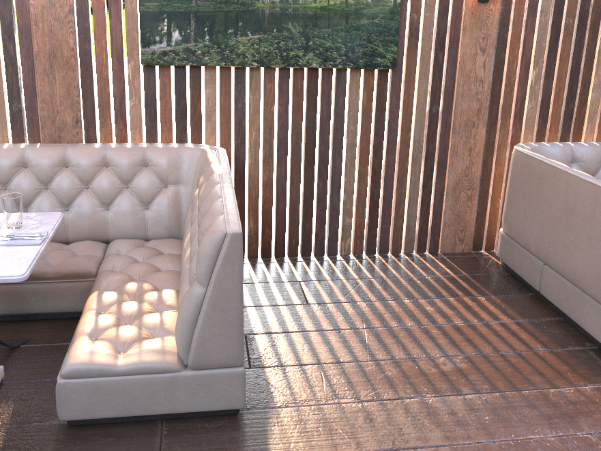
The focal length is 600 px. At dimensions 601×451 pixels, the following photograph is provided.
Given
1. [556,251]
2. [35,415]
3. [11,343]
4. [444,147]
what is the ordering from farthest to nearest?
[444,147], [556,251], [11,343], [35,415]

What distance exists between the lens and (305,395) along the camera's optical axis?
2833 millimetres

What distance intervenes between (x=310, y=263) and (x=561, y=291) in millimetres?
1619

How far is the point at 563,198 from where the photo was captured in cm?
353

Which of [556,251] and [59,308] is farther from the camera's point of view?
[556,251]

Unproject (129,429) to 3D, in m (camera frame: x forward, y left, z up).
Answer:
(2.57, 0.71, -0.85)

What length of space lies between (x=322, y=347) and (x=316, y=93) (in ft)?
5.57

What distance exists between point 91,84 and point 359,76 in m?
1.73

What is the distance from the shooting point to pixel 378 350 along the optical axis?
322cm

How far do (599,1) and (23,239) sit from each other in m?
3.92

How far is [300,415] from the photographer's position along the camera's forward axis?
2697 mm

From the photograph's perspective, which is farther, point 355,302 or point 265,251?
point 265,251

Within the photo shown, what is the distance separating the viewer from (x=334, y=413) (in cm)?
271

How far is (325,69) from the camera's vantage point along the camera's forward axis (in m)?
3.94

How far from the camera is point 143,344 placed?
8.53ft

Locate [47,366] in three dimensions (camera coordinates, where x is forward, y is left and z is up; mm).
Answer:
(2979, 1231, -681)

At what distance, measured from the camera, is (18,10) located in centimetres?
352

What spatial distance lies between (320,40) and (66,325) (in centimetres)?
228

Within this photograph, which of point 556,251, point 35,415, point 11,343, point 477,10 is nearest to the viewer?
point 35,415

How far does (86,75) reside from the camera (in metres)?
3.71

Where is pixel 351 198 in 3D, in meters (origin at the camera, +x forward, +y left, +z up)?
(4.28, -0.36, 0.19)

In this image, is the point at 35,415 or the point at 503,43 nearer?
the point at 35,415

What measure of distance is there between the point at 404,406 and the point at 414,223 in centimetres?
188
